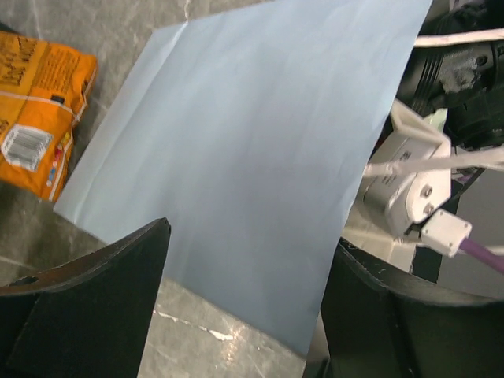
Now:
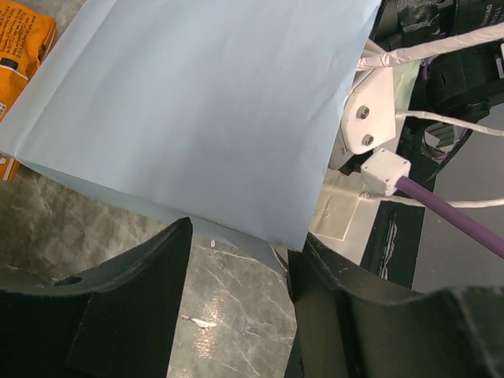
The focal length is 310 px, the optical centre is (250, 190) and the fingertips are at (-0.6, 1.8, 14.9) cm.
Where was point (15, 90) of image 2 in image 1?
[61, 122]
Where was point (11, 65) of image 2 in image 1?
[59, 100]
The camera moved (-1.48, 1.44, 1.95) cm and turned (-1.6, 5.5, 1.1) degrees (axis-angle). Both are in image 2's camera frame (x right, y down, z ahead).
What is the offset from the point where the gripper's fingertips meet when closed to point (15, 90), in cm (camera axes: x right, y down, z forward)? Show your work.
Same point in image 1: (61, 122)
Lens distortion: small
Without the rotation = (61, 122) rotated by (1.6, -5.5, -1.1) degrees = (15, 112)
Parallax in y = 112 − 90 = 22 px
Pixels from centre = 112 − 190 = -78 px
Depth = (focal length × move down − pixels from centre × move ahead) / parallax = (310 × 1.44 − (-78) × 1.95) / 22 = (446.4 − (-152.1)) / 22 = 598.5 / 22 = 27.2 cm
Right of the camera ≈ -21.0 cm
Down from the camera ≈ -9.0 cm
From the fingertips = (right, down, depth) − fingertips = (-21.0, -9.0, 27.2) − (-0.6, 1.8, 14.9) = (-20.4, -10.8, 12.3) cm
Between the fingers? no
